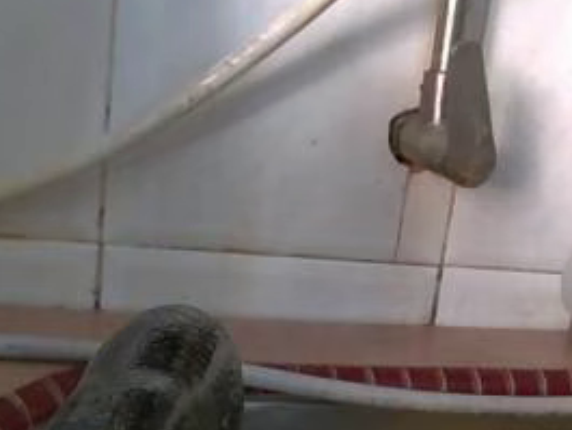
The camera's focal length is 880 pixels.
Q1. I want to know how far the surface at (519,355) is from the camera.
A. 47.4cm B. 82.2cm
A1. A. 47.4cm

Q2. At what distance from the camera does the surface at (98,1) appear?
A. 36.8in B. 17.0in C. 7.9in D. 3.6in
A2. B. 17.0in

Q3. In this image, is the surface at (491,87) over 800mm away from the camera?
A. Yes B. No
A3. B. No

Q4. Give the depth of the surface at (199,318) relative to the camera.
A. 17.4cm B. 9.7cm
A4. B. 9.7cm

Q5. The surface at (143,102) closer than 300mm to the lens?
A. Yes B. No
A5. B. No

